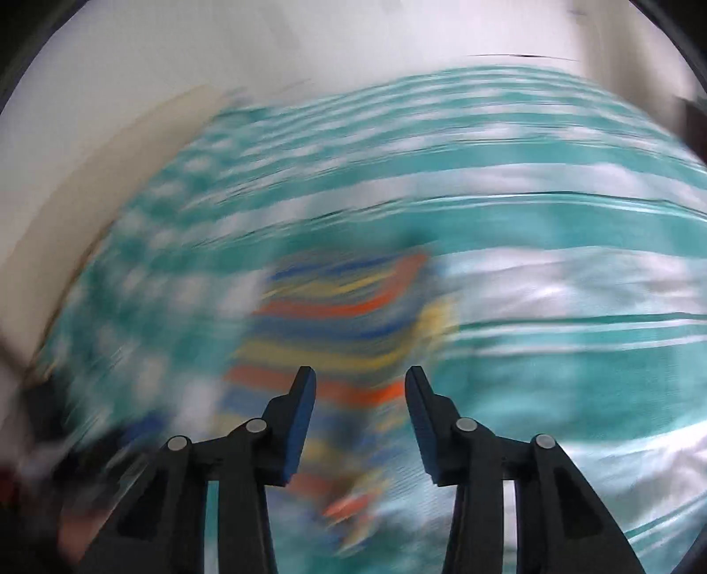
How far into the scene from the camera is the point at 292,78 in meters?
1.575

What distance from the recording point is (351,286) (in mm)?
274

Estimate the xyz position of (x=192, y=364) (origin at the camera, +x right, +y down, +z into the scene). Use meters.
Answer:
(-0.220, 0.079, 0.311)

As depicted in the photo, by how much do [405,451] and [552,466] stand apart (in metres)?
0.120

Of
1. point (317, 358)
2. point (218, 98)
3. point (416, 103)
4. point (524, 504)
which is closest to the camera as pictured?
point (524, 504)

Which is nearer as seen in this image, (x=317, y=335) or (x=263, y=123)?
(x=317, y=335)

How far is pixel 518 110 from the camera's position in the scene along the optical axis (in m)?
0.382

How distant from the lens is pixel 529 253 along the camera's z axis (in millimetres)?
206

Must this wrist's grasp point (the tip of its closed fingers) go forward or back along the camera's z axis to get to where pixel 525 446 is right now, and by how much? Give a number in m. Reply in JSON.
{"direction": "back", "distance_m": 0.057}

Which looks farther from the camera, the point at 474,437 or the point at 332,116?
the point at 332,116

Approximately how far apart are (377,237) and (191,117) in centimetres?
136.7

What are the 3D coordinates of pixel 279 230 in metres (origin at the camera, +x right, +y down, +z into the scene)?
(-0.124, -0.118, 0.410)

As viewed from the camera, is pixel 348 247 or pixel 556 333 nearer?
pixel 556 333

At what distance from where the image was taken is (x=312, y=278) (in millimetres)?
306

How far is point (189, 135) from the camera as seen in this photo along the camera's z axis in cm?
93.8

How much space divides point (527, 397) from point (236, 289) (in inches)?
14.52

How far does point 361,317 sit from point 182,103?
1.478 meters

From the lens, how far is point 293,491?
17.3 cm

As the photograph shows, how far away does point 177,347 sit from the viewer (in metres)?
0.348

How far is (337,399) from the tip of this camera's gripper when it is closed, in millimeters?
91

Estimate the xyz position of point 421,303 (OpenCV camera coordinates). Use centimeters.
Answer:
(5.5, -0.1, 22.7)

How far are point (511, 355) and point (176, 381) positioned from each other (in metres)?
0.390

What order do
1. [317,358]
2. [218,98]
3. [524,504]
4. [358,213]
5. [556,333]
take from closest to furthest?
[524,504] → [556,333] → [317,358] → [358,213] → [218,98]

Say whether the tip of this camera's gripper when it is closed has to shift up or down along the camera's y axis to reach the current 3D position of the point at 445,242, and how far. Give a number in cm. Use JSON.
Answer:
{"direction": "up", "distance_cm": 9.9}

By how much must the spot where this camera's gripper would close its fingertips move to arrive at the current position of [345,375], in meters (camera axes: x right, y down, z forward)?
(-0.011, 0.022, 0.090)

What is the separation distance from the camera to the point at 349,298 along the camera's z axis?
26.5 cm

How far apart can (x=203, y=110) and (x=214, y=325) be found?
1.377 metres
